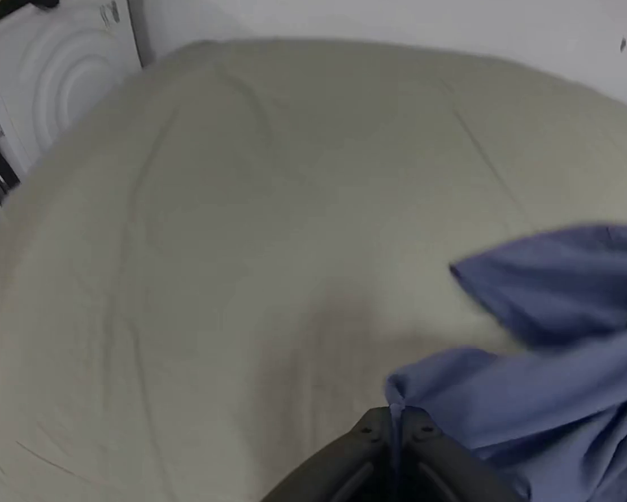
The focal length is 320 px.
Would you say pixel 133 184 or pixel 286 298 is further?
pixel 133 184

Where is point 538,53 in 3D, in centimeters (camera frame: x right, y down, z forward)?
(62.8, -63.2, 68.8)

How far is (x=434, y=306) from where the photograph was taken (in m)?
0.226

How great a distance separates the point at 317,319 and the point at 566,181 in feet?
1.155

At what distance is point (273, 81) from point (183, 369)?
49.0 centimetres

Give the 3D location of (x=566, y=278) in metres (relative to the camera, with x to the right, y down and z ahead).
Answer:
(0.201, 0.020, 0.201)

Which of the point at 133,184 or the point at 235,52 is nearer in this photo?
the point at 133,184

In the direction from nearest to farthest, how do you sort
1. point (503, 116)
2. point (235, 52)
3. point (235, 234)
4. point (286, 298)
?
1. point (286, 298)
2. point (235, 234)
3. point (503, 116)
4. point (235, 52)

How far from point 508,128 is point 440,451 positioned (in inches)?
18.76

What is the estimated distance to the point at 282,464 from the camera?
0.563 ft

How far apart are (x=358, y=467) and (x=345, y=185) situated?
0.279m

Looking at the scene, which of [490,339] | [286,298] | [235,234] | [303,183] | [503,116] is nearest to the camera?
[490,339]

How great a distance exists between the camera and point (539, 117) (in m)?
0.428

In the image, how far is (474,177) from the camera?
12.56 inches

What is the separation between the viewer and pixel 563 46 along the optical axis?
635 mm

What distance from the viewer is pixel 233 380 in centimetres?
21.0

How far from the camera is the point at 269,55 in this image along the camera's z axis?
0.657 meters

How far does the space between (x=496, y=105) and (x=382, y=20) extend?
0.555m

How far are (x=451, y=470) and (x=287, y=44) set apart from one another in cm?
88.4

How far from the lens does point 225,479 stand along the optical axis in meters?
0.168

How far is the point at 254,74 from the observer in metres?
0.561

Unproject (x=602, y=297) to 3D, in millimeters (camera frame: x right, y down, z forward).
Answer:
(233, 35, 184)

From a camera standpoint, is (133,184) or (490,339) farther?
(133,184)
